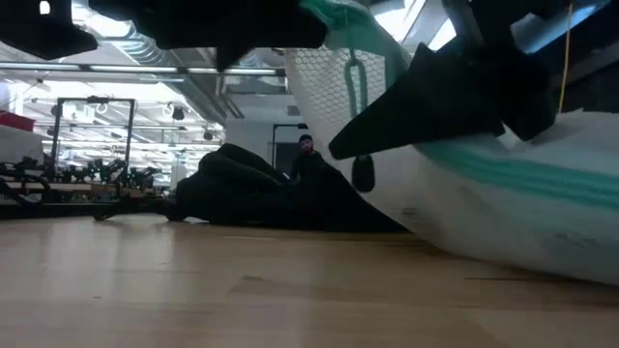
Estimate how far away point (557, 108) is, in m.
0.135
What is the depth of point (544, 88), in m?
0.128
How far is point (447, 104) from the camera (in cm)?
13.8
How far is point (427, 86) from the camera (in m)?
0.149
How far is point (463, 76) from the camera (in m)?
0.144
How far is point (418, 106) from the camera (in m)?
0.146
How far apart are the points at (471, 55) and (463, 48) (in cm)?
0.6
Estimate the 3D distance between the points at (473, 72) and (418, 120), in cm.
3.1
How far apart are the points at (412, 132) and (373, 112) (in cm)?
2.6
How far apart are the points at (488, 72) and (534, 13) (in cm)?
3.5
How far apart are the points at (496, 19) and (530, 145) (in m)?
0.066
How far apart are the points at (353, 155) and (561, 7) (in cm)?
9.4
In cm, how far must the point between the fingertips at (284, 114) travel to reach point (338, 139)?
3.4
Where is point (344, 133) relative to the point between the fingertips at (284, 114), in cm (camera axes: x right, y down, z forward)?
3.0, 0.6, 1.9
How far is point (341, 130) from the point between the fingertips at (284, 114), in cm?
3.6
